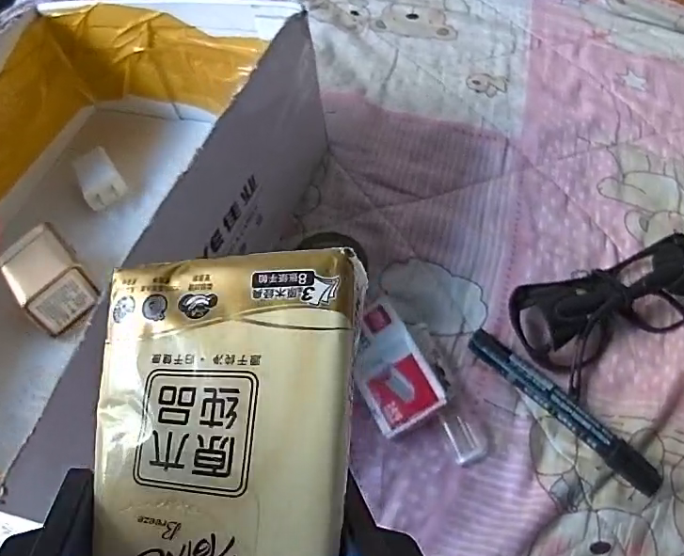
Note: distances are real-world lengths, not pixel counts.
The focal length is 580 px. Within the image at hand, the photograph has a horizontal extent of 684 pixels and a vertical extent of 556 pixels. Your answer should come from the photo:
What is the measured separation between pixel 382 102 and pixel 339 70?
5.5 cm

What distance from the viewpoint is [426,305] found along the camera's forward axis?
13.50 inches

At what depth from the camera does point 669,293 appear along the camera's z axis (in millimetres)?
316

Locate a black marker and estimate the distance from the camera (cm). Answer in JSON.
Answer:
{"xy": [564, 412], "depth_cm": 29.0}

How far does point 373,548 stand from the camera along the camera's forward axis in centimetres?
9.1

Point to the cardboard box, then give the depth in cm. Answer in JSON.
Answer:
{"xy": [259, 153], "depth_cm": 30.7}

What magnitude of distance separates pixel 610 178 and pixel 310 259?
35.2 centimetres

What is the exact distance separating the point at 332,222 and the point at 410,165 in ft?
0.238

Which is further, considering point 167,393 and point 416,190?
point 416,190

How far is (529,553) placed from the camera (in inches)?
10.35

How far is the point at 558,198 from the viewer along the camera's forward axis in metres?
0.379

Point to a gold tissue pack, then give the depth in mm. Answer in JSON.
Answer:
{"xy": [226, 454], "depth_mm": 96}

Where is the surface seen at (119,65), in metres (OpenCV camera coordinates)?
(-0.164, -0.170, 0.408)

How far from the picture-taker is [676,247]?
1.068 feet

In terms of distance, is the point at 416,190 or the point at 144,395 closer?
the point at 144,395

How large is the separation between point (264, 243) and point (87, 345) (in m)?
0.154

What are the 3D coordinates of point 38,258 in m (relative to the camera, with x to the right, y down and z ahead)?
(-0.188, -0.015, 0.326)

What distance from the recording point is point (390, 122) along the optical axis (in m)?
0.427

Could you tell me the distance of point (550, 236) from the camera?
0.365m

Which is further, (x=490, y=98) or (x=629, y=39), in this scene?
(x=629, y=39)
